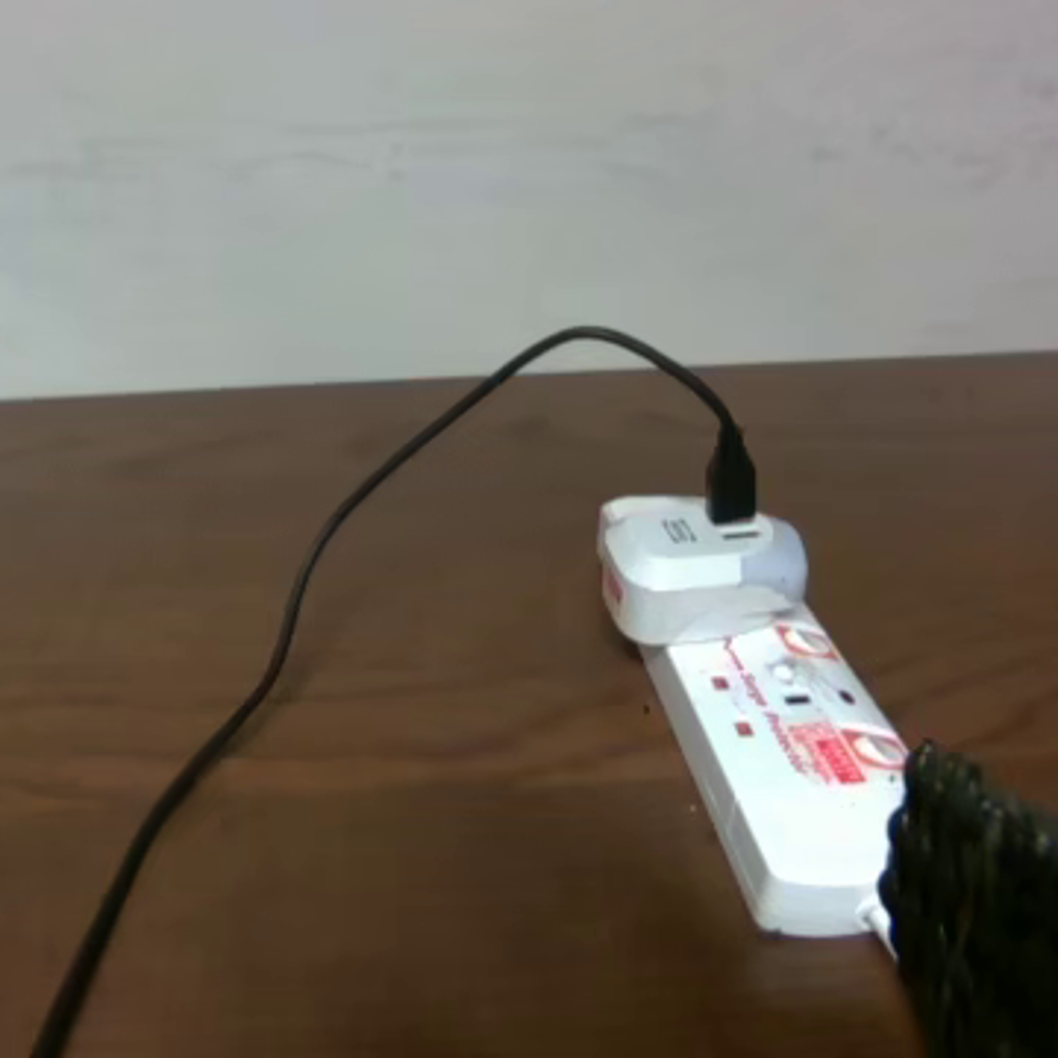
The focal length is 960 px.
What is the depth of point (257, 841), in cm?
30.4
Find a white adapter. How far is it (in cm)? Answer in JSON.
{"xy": [792, 745], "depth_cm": 29.7}
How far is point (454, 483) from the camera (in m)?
0.50
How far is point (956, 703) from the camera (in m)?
0.34
